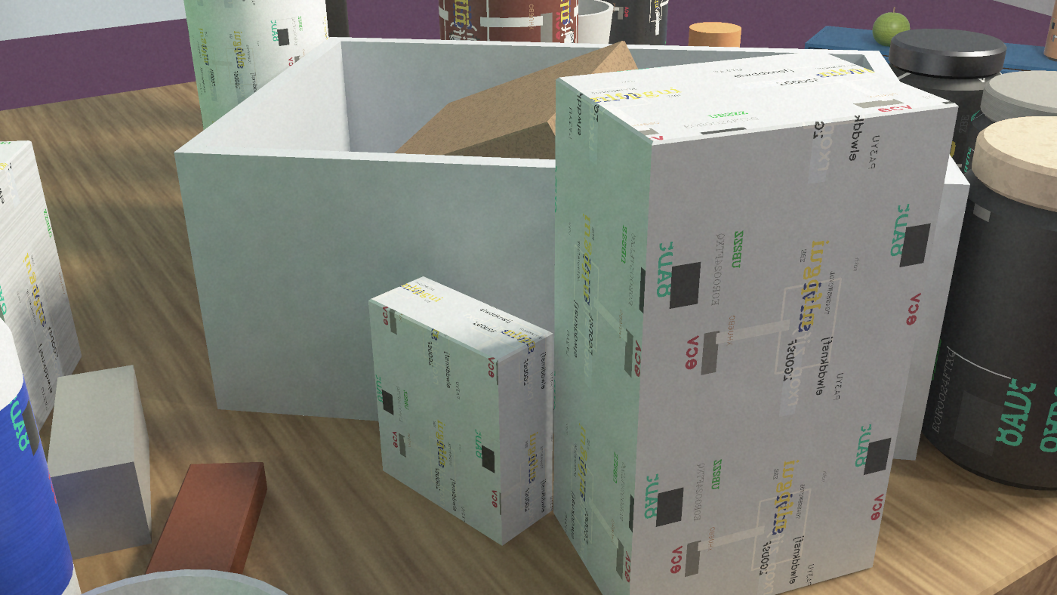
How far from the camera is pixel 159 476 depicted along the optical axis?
0.416m

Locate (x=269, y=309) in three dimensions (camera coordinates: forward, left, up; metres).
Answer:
(0.432, 0.109, -0.005)

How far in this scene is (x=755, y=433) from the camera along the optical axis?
31.7cm

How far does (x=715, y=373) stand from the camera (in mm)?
301

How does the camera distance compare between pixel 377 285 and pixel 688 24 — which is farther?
pixel 688 24

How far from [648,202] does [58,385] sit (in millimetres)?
266

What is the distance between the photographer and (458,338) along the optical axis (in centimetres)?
35.5

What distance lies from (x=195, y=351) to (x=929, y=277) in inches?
13.28

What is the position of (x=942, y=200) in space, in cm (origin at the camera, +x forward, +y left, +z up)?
(37.2, -14.9, 3.5)

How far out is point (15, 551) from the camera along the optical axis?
1.030 ft

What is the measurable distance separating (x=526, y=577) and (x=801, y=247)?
0.506 feet

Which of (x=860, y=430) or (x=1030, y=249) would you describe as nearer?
(x=860, y=430)

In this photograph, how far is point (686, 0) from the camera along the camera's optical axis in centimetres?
493.6

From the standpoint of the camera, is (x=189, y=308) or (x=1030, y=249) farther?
(x=189, y=308)

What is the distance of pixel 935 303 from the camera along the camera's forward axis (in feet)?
1.280

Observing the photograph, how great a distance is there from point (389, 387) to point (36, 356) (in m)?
0.168

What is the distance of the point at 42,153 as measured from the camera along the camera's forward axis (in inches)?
30.46
